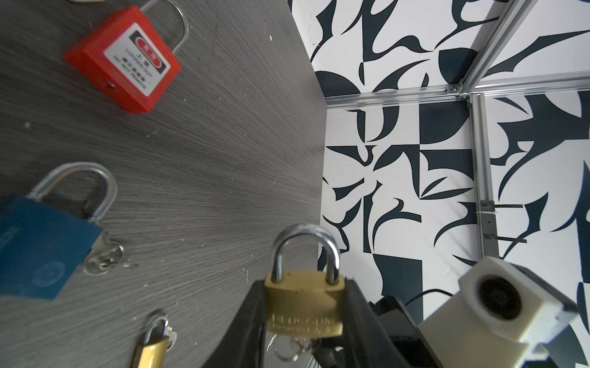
Prompt: Which appears later when sweeping across the photo from right to left, the red padlock at pixel column 121, row 56 or the brass padlock at pixel column 304, row 294?
Response: the red padlock

Prompt: Suppose this photo were printed on window glass so it reads correctly from indoors. Seen from outdoors, is the brass padlock at pixel column 304, row 294 to the right or left of the red padlock at pixel column 121, row 56?
Response: left

